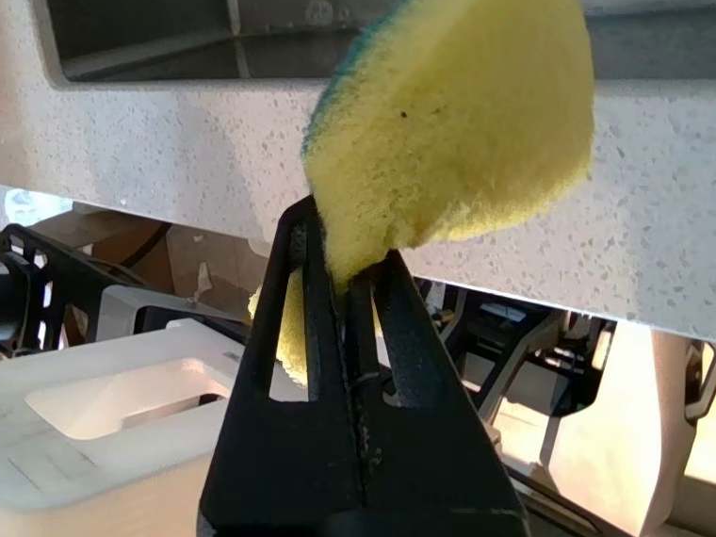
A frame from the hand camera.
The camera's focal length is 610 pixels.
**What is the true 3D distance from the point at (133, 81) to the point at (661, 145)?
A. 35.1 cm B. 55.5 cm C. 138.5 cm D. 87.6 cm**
A

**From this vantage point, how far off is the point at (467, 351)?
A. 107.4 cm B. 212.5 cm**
A

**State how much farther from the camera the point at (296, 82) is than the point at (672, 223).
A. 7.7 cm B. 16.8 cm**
A

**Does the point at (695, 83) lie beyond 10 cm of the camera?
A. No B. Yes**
B

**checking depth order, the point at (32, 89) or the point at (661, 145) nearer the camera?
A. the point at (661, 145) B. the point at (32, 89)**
A

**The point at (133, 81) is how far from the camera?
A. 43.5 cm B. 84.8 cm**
A

